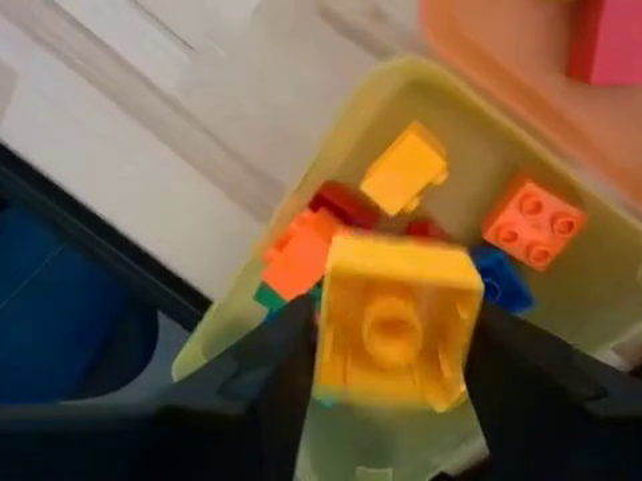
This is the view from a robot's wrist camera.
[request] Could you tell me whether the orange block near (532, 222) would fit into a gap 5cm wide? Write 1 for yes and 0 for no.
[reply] 1
